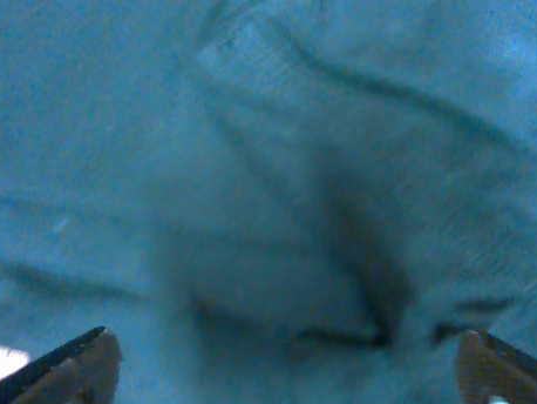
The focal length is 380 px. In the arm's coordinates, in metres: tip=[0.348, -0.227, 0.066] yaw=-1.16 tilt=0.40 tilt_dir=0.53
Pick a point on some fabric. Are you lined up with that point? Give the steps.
Fabric: at (226, 175)
Going straight down, the gripper lands at: (294, 297)
Offset right in the image ≈ -0.026 m
Offset up in the image ≈ 0.046 m
Image right, in the arm's axes = (cos(yaw), sin(yaw)) = (cos(-1.16), sin(-1.16)) = (0.399, -0.917)
Image up, in the arm's axes = (-sin(yaw), cos(yaw)) = (0.917, 0.399)
Move = offset right × image right + offset up × image up = -0.026 × (0.399, -0.917) + 0.046 × (0.917, 0.399) = (0.032, 0.042) m
New position = tip + move = (0.348, -0.227) + (0.032, 0.042) = (0.380, -0.185) m
Distance to move = √(0.032² + 0.042²) = 0.053 m
Lined up (within 0.02 m)? 0.053 ≥ 0.02, so no
